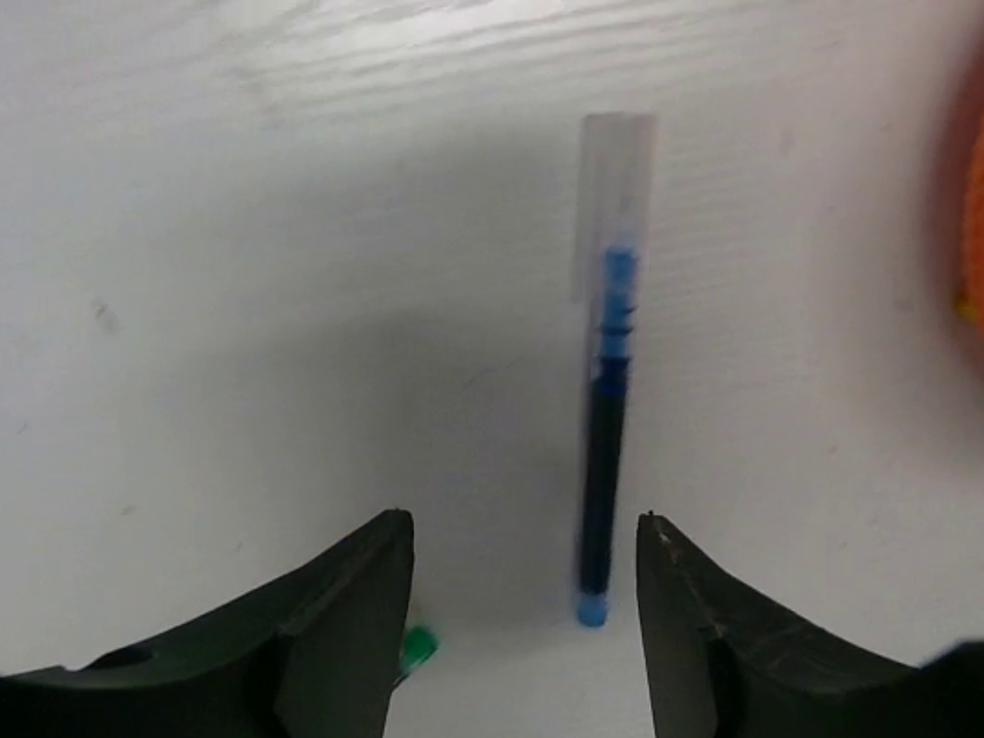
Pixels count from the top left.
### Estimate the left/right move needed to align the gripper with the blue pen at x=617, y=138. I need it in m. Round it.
right: 0.02 meters

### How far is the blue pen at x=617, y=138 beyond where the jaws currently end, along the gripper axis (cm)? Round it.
~8 centimeters

